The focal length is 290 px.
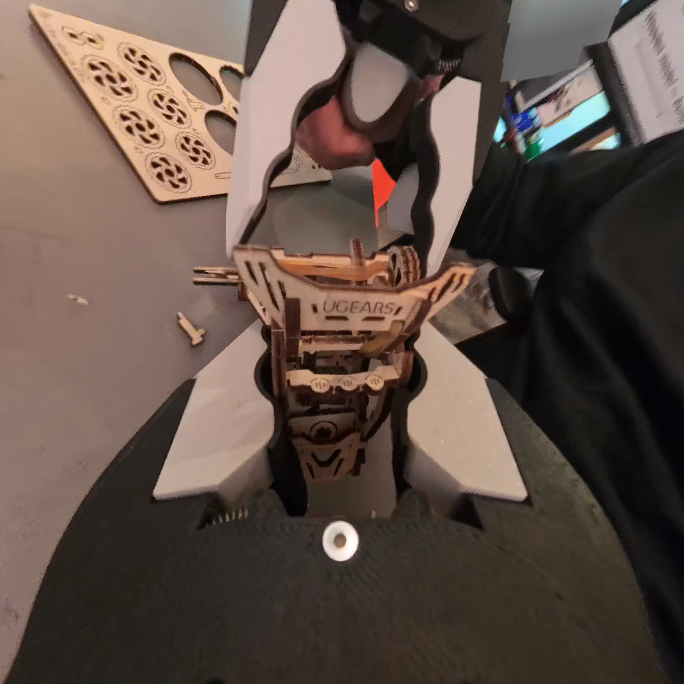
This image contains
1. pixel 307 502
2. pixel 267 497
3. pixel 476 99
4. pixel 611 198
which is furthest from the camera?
pixel 611 198

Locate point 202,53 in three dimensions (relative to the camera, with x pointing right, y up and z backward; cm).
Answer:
(-9.4, 19.4, -19.3)

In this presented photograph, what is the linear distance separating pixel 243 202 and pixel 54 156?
0.279 ft

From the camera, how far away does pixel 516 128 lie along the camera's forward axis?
2101 millimetres

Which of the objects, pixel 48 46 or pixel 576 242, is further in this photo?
pixel 576 242

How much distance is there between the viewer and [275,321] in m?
0.09

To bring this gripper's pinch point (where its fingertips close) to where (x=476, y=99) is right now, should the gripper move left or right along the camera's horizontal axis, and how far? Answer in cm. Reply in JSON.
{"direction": "right", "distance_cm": 6.0}

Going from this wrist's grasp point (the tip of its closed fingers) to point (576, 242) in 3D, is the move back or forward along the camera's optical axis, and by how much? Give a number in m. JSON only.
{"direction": "forward", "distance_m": 0.116}

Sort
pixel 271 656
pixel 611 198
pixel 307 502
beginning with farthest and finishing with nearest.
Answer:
pixel 611 198 > pixel 307 502 > pixel 271 656

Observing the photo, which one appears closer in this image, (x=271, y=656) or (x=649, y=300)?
(x=271, y=656)

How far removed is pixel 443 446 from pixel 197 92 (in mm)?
244

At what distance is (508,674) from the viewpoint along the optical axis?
1.44 inches

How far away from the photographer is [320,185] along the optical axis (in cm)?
25.1

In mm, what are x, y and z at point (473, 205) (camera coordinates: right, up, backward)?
(145, 150, -315)

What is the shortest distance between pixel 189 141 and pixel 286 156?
9.1 centimetres

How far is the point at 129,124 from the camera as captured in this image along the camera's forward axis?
141mm

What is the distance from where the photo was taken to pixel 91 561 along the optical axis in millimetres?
50

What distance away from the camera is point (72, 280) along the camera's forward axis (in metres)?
0.11

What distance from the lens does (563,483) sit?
0.06 m

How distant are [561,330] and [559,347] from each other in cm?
1.5

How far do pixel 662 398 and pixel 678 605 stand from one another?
0.376 ft

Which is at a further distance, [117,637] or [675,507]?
[675,507]

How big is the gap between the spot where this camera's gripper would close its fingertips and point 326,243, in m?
0.11

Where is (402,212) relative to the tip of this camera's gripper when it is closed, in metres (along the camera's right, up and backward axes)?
(0.035, 0.060, -0.016)

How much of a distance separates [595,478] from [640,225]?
0.670ft

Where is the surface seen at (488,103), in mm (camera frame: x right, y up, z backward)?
(66, 108, -130)

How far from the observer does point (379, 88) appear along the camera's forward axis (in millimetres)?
138
